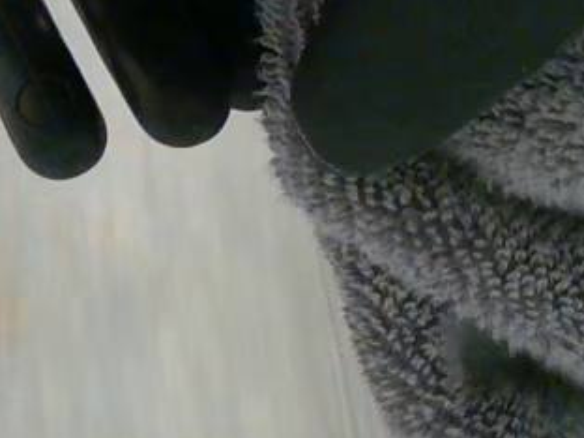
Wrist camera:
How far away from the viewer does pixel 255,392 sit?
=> Around 21.8 inches
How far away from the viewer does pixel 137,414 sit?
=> Around 20.9 inches
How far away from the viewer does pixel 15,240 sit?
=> Around 21.1 inches
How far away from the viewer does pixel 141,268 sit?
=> Around 21.8 inches
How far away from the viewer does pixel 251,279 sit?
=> Around 22.4 inches
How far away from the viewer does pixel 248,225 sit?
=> Around 22.7 inches
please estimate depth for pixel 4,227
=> Around 21.1 inches
